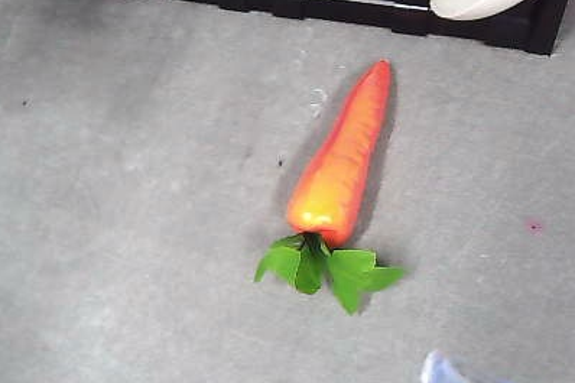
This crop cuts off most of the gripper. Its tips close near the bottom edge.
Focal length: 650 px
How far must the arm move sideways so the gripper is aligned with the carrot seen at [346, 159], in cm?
Right by 8.6 centimetres
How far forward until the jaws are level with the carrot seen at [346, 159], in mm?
275 millimetres
